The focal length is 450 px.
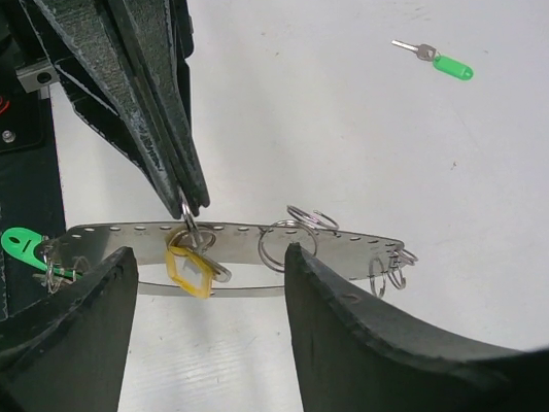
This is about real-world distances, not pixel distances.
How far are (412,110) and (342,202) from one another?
5.86 inches

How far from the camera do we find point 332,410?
9.1cm

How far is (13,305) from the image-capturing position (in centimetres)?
37.6

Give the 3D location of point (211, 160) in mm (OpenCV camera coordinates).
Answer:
(-68, -49, 466)

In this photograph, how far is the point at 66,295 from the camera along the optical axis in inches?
3.72

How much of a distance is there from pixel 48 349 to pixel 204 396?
33.4 cm

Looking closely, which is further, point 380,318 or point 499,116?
point 499,116

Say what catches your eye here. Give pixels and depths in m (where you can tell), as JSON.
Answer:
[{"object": "long flat perforated metal strip", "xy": [338, 244], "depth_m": 0.187}, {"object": "yellow-headed key", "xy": [191, 271], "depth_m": 0.168}, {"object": "green-headed key", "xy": [24, 243]}]

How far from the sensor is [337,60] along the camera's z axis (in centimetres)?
54.7

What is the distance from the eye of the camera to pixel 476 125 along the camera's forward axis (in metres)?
0.529

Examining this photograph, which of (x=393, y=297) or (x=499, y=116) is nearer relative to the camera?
(x=393, y=297)

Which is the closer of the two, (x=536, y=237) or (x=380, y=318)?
(x=380, y=318)

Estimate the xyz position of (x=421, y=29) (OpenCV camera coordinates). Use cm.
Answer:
(18.2, -22.3, 58.5)

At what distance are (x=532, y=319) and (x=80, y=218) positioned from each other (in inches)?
17.05

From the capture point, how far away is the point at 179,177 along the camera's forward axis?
14.8 centimetres

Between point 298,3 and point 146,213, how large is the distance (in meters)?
0.347

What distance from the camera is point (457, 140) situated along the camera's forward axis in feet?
1.694

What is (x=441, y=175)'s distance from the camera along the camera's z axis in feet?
1.621
